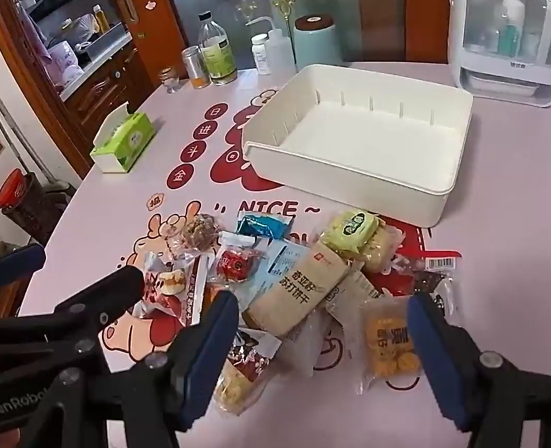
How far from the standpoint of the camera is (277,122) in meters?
0.53

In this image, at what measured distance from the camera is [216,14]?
2.339 feet

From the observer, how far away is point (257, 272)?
391 millimetres

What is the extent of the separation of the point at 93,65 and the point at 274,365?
5.526 feet

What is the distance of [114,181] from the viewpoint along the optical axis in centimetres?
63.0

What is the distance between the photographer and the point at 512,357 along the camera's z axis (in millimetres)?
265

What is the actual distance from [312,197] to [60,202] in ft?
5.15

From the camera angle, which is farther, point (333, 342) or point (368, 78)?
point (368, 78)

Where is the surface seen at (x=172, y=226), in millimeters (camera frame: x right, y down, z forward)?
(-169, 4, 506)

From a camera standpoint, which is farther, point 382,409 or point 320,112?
point 320,112

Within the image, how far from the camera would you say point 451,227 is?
0.38 m

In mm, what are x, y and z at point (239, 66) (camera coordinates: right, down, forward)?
(-113, -439, 822)

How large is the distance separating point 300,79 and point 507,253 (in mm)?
455

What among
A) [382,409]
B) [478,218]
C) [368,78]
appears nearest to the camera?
[382,409]

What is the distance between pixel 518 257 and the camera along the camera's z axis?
1.082 feet

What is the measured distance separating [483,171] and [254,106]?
476 mm

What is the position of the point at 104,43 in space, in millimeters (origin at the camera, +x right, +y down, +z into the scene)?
(-1009, -981, 1406)

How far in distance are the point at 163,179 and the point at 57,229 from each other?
0.29 m

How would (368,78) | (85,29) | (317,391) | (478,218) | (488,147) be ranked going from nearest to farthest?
(317,391), (478,218), (488,147), (368,78), (85,29)

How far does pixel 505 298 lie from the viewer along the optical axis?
30.7 cm

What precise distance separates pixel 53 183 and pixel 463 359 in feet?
6.24

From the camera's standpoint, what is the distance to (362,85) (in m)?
0.53

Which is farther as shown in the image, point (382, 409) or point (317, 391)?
point (317, 391)
